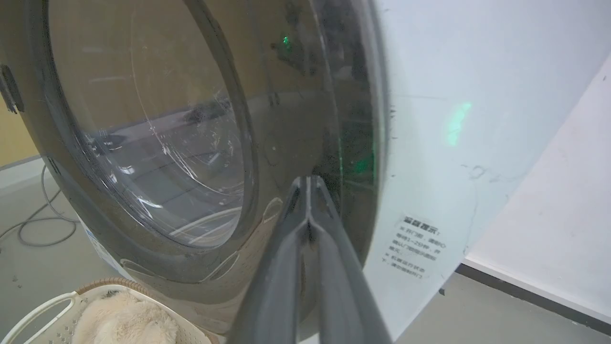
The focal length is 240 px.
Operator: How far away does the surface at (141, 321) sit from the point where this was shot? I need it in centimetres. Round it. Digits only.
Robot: 36
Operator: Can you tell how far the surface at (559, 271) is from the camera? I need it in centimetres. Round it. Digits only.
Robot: 61
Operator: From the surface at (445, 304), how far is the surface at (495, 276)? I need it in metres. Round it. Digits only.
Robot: 0.19
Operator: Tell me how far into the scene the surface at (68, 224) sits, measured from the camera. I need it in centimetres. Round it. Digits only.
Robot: 66
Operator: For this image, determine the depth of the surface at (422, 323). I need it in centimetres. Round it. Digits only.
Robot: 60
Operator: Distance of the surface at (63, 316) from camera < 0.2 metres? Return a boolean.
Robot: False
